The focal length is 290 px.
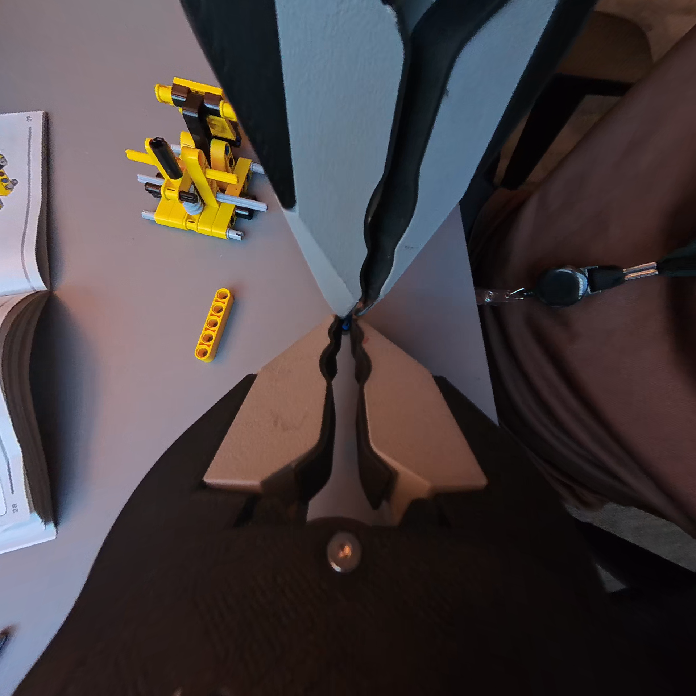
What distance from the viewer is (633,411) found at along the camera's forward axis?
0.185 m

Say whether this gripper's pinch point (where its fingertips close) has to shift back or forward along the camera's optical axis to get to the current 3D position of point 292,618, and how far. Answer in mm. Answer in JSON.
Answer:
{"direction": "back", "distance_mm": 110}

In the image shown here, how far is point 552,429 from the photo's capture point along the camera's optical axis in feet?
0.795

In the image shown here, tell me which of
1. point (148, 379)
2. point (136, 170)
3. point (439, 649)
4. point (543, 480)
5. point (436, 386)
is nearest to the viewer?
point (439, 649)

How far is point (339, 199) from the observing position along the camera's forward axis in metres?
0.076

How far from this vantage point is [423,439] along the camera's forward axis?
0.074 metres

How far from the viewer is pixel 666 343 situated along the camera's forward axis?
0.172 m

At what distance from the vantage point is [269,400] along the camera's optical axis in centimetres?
8.5

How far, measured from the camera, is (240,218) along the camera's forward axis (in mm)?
175

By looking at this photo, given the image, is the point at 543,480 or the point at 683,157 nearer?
the point at 543,480

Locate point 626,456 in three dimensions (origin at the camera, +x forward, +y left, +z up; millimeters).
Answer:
(192, -183, -71)

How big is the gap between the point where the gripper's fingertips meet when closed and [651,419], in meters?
0.196

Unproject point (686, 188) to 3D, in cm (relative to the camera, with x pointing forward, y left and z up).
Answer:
(16.6, -19.2, 9.0)

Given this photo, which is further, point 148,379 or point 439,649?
point 148,379

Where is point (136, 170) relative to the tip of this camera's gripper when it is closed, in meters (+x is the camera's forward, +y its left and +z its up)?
(0.024, 0.127, 0.092)

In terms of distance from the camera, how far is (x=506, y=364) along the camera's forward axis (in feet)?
0.852

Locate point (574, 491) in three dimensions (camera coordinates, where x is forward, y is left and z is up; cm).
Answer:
(31.8, -24.7, -15.6)

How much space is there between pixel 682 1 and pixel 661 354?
2454 millimetres

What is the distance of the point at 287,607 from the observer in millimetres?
44

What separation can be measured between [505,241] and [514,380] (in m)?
0.132

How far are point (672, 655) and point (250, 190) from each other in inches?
15.62

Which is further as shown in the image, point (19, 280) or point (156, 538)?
point (19, 280)

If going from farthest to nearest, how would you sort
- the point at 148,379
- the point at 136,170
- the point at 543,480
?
1. the point at 136,170
2. the point at 148,379
3. the point at 543,480

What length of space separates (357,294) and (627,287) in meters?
0.194

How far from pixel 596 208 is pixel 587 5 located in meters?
0.191

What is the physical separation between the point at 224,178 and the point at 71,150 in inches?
4.41

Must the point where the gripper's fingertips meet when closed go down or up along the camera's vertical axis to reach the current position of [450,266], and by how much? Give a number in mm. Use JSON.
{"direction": "up", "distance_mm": 36}
